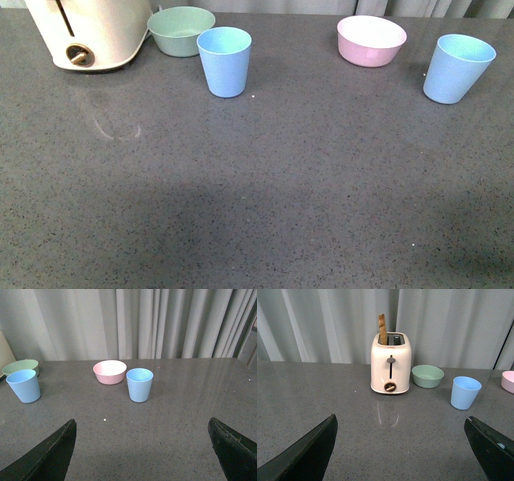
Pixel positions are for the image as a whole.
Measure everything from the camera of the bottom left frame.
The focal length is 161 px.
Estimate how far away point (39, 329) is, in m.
0.65
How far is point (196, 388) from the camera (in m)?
0.53
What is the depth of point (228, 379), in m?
0.58
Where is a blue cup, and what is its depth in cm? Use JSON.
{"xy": [139, 385], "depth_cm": 43.2}
